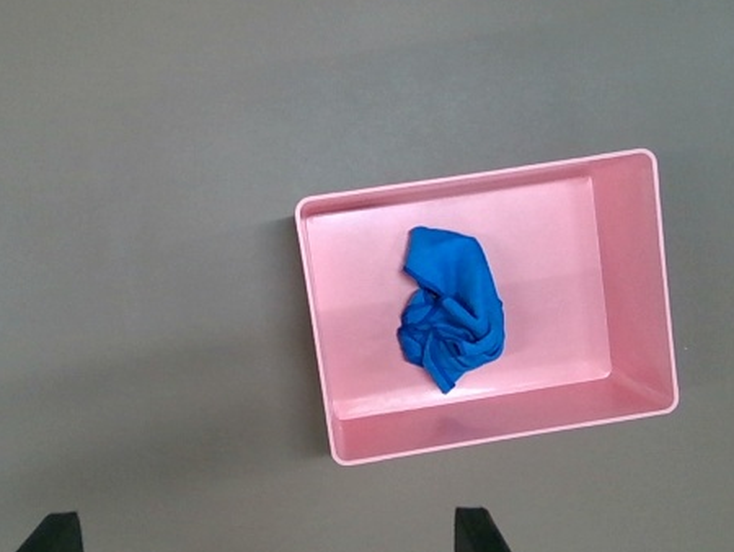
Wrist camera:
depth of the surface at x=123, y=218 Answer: Maybe 612 mm.
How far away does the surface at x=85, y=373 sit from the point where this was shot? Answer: It's about 619 mm away.
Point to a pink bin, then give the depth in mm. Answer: x=635, y=291, 626 mm
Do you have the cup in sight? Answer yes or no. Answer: No
